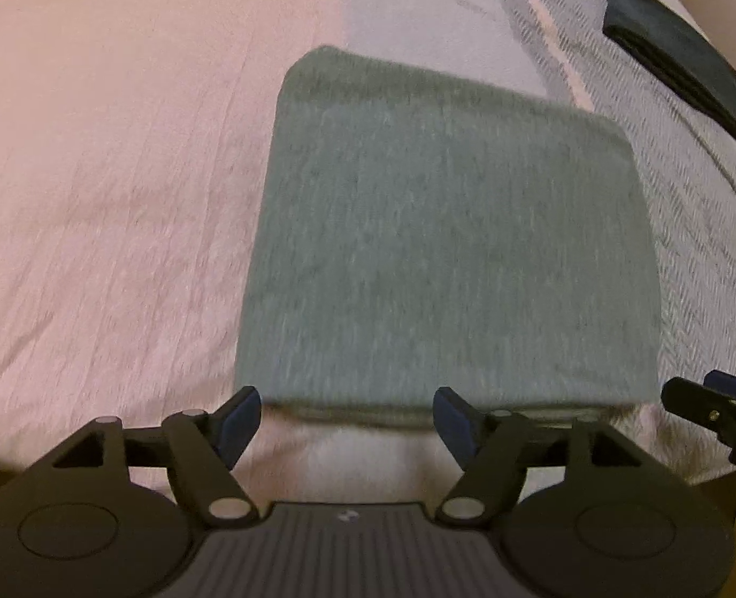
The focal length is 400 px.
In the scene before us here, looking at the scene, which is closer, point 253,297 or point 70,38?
point 253,297

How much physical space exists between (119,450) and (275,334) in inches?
5.48

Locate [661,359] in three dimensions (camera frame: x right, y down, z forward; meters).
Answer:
(0.224, 0.044, 0.240)

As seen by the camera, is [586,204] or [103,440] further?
[586,204]

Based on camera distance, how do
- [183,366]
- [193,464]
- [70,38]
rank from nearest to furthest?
[193,464] → [183,366] → [70,38]

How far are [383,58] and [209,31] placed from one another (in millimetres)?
180

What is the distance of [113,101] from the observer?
27.4 centimetres

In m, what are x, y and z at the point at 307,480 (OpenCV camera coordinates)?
(-0.036, 0.108, 0.219)

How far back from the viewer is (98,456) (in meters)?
0.076

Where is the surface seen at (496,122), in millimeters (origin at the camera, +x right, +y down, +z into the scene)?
(96, -131, 264)

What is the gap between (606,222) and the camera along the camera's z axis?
0.834ft

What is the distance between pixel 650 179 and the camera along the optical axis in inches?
11.54

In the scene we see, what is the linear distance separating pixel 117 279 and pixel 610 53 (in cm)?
56.1

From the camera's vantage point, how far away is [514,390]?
0.217 metres

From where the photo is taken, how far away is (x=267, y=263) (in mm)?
223

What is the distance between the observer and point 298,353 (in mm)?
210

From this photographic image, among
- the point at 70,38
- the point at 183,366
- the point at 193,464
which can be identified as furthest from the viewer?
the point at 70,38

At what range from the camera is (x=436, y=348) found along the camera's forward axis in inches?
8.57

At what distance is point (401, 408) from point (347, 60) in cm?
25.0

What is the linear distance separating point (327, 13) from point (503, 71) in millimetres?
182

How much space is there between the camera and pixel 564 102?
310 millimetres

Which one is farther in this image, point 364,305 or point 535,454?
point 364,305

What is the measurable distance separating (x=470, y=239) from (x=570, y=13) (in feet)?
1.377
